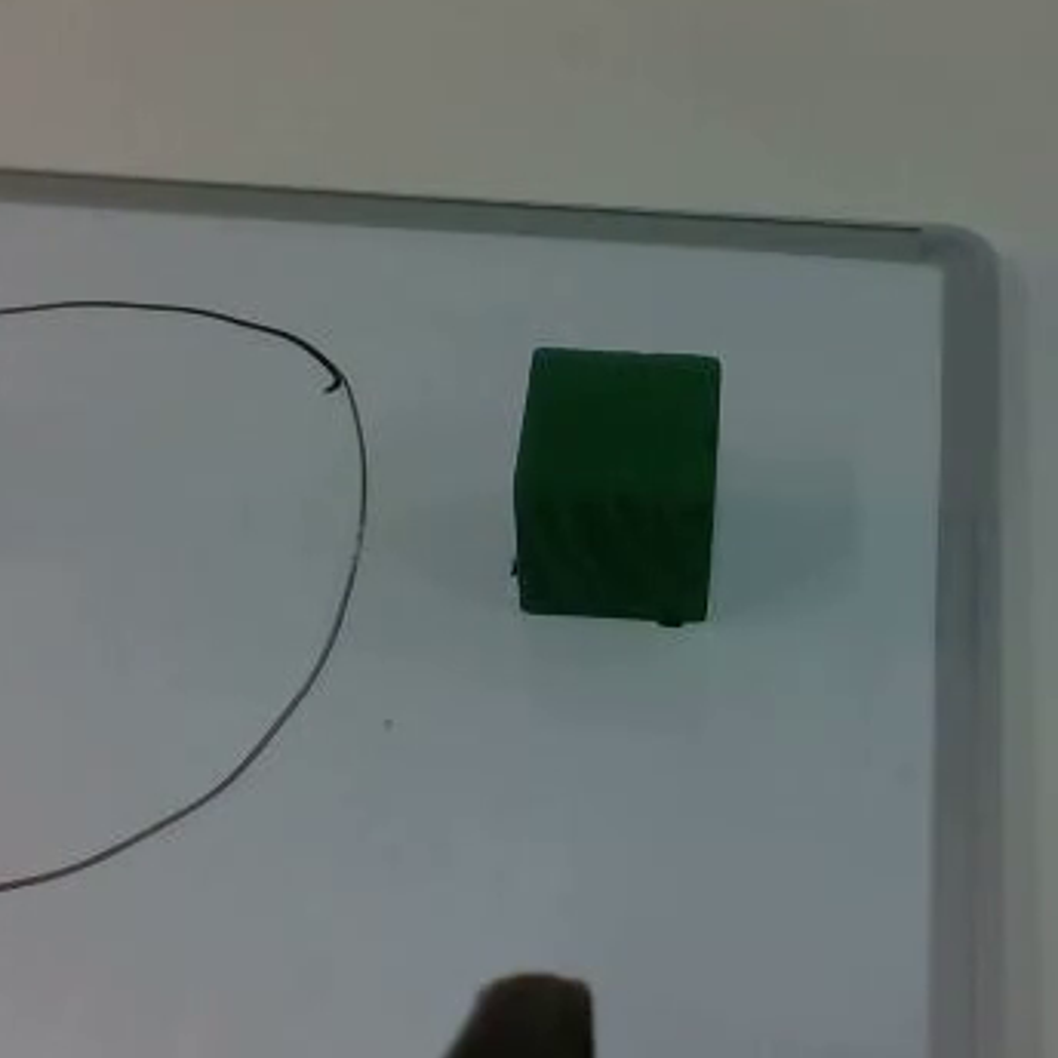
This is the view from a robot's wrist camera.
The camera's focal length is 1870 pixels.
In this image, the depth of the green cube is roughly 0.447 metres.
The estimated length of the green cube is 0.067 metres.
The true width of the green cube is 0.048 metres.
